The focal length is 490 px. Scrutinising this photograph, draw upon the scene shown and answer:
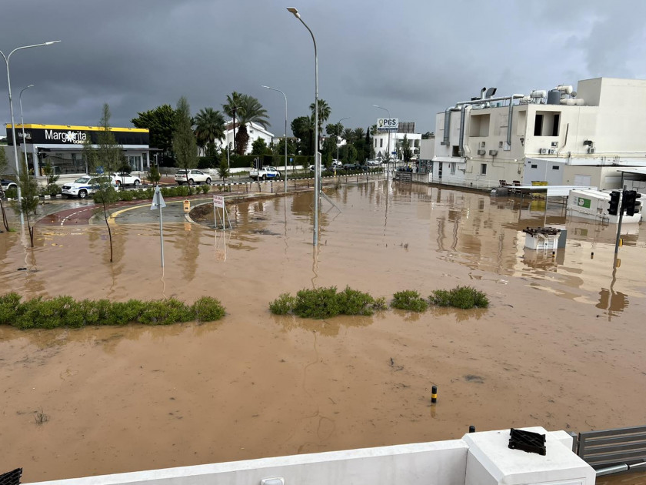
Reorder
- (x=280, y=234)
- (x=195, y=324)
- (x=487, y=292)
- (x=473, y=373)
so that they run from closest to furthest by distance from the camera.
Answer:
1. (x=473, y=373)
2. (x=195, y=324)
3. (x=487, y=292)
4. (x=280, y=234)

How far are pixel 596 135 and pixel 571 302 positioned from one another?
4478 centimetres

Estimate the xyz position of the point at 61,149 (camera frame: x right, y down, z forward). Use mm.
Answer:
(-29517, -10446, 55485)

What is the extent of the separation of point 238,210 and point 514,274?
21.6 metres

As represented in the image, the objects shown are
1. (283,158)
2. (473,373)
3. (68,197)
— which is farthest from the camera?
(283,158)

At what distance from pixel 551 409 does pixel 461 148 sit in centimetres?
5352

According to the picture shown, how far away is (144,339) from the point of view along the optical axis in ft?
35.9

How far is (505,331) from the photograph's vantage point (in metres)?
11.8

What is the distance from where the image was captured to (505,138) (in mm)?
51907

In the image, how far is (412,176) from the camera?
220 ft

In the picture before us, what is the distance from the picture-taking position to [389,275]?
55.7 feet

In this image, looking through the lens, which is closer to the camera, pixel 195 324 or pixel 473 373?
pixel 473 373

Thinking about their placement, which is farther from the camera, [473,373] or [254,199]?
[254,199]

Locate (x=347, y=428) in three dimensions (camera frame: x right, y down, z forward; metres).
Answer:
(0.37, 2.87, 7.60)

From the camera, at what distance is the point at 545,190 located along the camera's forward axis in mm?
38503

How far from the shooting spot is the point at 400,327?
12.0 metres

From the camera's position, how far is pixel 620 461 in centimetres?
628

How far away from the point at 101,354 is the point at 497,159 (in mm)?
50175

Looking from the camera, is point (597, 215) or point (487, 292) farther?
point (597, 215)

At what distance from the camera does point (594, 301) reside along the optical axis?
47.2 feet

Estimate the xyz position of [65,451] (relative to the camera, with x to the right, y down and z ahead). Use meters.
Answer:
(-3.61, 2.93, 6.90)

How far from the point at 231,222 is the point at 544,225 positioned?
18319 mm

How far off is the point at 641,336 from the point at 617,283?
531cm
